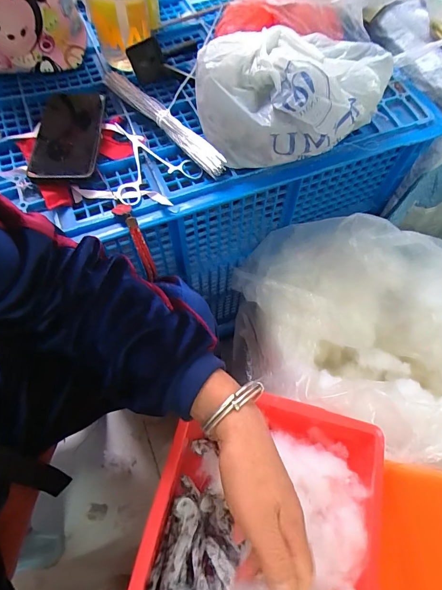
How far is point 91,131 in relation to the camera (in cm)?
59.5

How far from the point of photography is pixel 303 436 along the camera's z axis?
45.4 cm

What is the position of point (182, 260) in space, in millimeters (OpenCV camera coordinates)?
(-59, -54, 539)

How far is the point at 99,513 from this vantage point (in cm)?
71.7

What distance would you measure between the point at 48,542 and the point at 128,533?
14.9cm

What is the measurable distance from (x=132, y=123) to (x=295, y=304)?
35.0 cm

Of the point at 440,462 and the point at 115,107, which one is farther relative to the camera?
the point at 115,107

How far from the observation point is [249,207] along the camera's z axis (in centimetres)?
49.0

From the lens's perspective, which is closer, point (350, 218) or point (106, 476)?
point (350, 218)

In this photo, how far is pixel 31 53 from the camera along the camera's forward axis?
1.609 feet

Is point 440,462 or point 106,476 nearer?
point 440,462

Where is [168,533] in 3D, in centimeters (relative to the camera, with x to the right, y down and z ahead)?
(-6.2, 28.2, 40.8)

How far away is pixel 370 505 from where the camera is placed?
38.8cm

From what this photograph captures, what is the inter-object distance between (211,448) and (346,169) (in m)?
0.435

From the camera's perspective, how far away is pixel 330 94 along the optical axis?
1.271 feet

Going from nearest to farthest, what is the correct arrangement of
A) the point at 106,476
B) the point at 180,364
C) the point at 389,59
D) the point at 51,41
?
the point at 180,364
the point at 389,59
the point at 51,41
the point at 106,476

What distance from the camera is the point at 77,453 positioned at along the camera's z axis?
769 mm

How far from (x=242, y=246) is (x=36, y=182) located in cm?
30.1

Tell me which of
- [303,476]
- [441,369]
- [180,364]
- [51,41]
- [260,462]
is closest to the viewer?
[260,462]

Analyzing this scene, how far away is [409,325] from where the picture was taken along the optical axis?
0.592m

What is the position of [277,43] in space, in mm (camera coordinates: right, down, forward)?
(65, -292, 409)

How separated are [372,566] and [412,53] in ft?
2.179

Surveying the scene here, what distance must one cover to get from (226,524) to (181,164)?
17.69 inches
